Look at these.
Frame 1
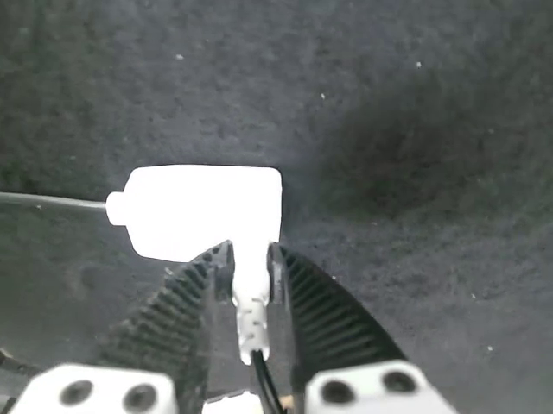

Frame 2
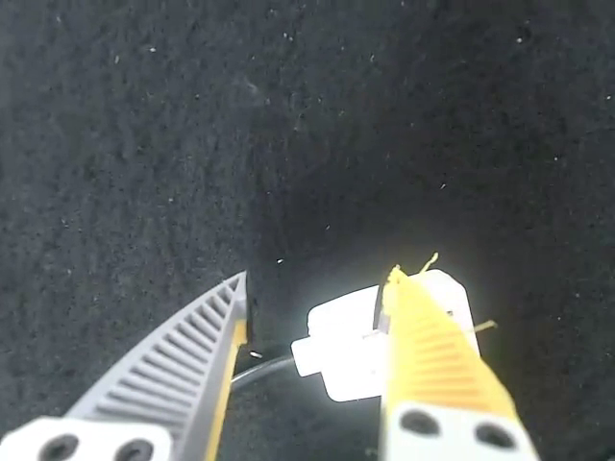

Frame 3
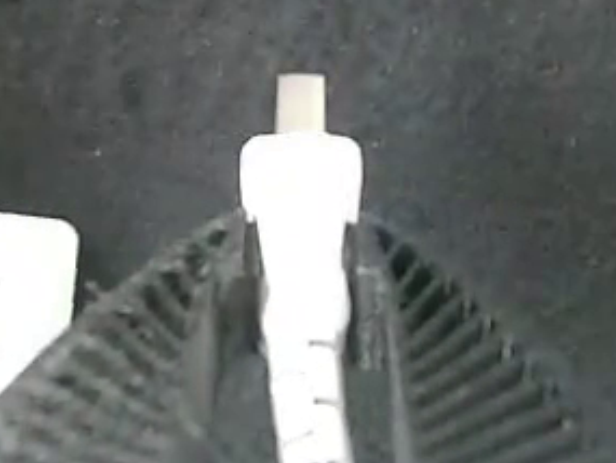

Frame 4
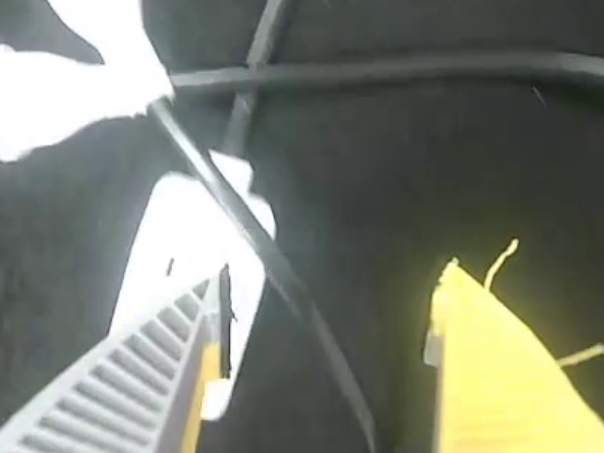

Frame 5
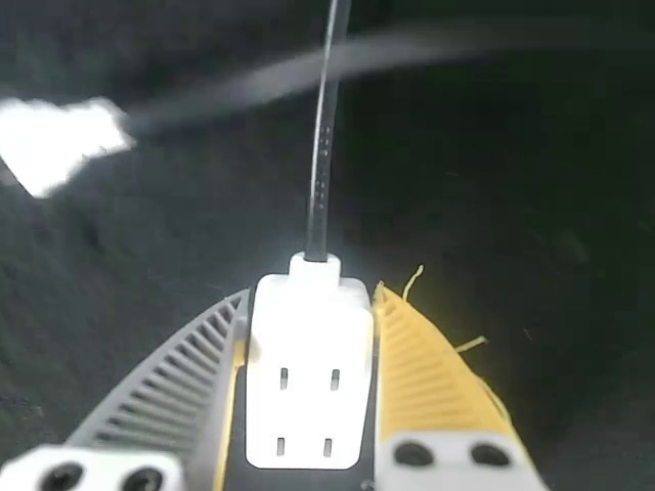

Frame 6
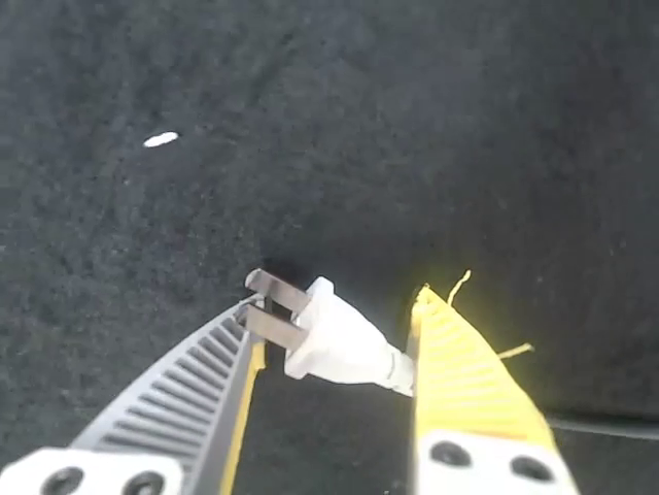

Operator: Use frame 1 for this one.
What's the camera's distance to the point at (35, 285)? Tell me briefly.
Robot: Depth: 17.0 cm.
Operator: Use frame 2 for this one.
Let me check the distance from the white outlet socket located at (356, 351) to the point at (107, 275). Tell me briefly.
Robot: approx 8.3 cm
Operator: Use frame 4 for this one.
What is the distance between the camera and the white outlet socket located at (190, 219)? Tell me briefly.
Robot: 14.4 cm, roughly.
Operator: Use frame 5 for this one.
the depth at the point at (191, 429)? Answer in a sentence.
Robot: That's 8.4 cm.
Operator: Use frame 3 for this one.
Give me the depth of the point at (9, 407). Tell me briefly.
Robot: 9.7 cm, roughly.
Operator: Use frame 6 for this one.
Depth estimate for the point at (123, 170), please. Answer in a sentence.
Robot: The camera is 11.4 cm from the point at (123, 170).
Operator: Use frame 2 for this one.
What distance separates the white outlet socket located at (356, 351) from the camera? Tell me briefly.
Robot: Depth: 13.5 cm.
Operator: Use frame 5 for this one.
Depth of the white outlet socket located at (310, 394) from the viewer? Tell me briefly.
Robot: Somewhere near 12.3 cm.
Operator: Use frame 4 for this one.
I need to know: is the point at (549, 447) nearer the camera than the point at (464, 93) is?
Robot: Yep
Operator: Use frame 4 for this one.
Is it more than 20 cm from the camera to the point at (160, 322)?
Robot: Nope
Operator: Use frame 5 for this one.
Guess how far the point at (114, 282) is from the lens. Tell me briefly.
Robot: 15.9 cm or so.
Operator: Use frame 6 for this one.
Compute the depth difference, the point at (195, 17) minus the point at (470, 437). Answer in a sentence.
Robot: The point at (195, 17) sits 2.5 cm further back.
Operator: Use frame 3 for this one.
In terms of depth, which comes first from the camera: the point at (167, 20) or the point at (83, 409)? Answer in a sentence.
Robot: I'd say the point at (83, 409).
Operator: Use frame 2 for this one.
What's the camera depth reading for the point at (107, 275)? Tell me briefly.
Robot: Around 14.2 cm.
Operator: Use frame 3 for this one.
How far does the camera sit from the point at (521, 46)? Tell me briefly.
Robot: About 17.5 cm from the camera.
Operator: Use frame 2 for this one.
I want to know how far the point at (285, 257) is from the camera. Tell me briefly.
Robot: 14.8 cm from the camera.
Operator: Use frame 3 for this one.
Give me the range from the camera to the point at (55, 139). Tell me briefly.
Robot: Approximately 18.2 cm.
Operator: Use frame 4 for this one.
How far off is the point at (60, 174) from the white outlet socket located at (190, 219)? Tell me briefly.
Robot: Roughly 3.6 cm.
